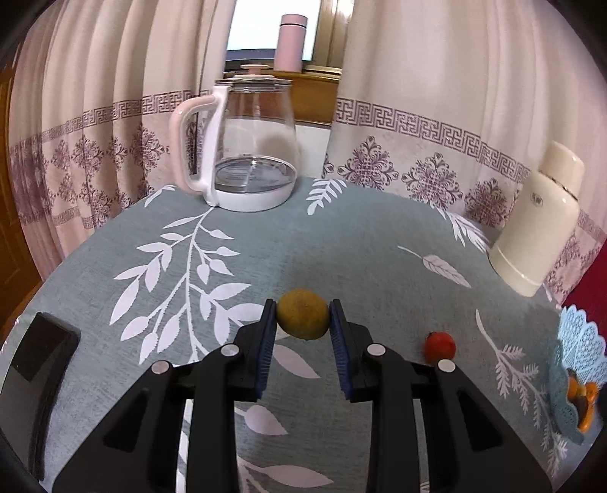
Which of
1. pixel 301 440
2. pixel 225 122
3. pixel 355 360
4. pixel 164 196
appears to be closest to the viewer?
pixel 355 360

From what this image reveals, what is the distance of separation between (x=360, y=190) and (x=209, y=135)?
282 millimetres

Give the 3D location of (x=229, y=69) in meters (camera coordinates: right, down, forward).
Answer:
(-0.197, -0.488, 0.476)

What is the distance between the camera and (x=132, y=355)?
0.425ft

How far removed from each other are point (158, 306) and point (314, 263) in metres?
0.160

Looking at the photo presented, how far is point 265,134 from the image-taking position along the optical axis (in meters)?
0.293

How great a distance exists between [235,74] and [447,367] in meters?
0.620

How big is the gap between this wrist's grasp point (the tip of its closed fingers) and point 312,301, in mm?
18

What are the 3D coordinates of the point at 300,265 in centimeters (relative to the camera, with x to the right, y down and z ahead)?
(-0.1, 1.8, 24.0)

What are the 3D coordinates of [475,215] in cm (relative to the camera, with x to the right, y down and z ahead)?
(44.4, -8.4, 47.2)

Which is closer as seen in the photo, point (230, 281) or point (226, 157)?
point (230, 281)

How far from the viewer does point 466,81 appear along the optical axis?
291mm

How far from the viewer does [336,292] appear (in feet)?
0.706

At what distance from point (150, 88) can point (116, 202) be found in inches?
14.63

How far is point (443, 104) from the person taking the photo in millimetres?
343

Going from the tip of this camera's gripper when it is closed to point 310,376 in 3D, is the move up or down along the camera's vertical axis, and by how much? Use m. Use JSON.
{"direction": "down", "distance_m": 0.056}

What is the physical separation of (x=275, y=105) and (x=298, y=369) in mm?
306

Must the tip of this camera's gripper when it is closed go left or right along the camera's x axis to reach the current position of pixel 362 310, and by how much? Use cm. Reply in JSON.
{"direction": "right", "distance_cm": 5.5}

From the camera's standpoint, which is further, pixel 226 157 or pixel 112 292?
pixel 226 157

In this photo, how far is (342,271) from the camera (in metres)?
0.240

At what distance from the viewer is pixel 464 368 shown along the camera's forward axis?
0.501 ft

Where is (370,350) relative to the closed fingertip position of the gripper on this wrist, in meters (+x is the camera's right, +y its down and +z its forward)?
(0.026, 0.003, -0.053)

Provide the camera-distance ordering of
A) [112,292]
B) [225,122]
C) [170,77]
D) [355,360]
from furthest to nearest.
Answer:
1. [170,77]
2. [225,122]
3. [112,292]
4. [355,360]

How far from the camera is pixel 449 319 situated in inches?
7.76

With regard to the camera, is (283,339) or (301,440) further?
(283,339)

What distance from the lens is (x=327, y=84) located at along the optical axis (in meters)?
0.407

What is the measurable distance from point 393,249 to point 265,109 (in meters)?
0.250
